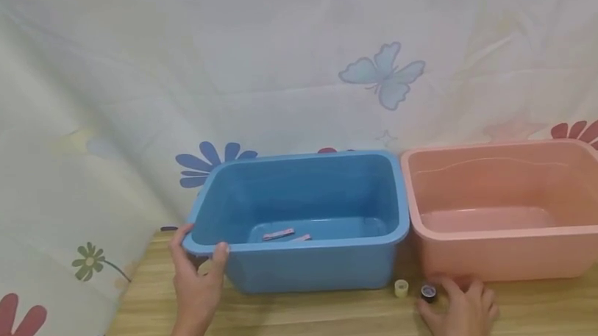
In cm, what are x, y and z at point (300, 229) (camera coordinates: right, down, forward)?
(0.4, 14.4, 75.5)

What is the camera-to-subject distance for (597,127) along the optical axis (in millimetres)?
560

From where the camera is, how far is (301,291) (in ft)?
2.049

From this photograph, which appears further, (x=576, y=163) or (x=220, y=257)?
(x=576, y=163)

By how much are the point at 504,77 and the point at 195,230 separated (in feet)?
1.752

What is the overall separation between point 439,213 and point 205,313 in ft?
1.580

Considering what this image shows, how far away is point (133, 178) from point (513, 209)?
722 millimetres

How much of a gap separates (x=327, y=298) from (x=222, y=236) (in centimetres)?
22.1

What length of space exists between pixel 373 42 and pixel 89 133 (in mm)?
465

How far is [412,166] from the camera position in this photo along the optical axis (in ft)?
2.158

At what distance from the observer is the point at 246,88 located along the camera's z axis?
1.860ft

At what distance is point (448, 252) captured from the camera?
0.532 metres

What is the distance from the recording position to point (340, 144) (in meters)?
0.636

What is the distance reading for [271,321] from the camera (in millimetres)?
595

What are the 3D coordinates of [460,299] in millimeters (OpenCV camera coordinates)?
(233, 212, 489)

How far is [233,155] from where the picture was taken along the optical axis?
0.677m

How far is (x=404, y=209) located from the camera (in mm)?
512

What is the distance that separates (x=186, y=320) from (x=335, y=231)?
0.350 metres

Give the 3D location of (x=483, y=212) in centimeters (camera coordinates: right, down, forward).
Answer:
(37.3, 9.9, 68.8)

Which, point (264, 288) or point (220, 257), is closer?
point (220, 257)
